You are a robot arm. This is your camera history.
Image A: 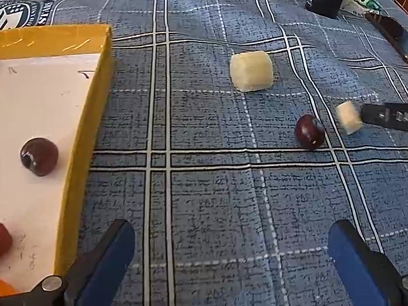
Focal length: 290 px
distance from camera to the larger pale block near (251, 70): 255 mm
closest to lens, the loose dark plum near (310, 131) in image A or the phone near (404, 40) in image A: the loose dark plum
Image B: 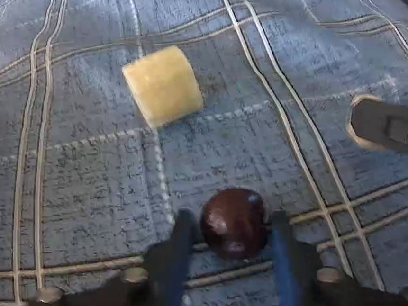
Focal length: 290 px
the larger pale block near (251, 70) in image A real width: 41 mm
